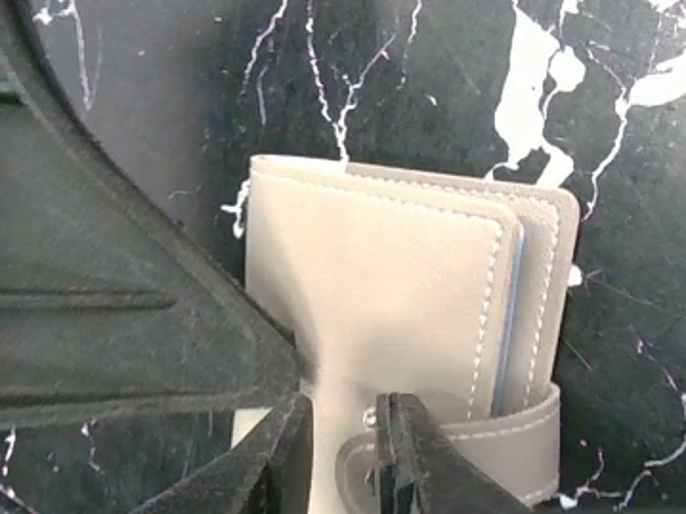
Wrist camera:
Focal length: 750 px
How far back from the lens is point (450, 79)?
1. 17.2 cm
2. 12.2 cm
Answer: 1. 17.2 cm
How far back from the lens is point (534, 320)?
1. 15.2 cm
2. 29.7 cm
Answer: 1. 15.2 cm
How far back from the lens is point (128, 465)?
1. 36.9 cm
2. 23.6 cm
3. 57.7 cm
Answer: 2. 23.6 cm
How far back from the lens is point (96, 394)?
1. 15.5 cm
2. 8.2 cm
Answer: 1. 15.5 cm
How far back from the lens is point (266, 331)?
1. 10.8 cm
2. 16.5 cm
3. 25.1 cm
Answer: 2. 16.5 cm
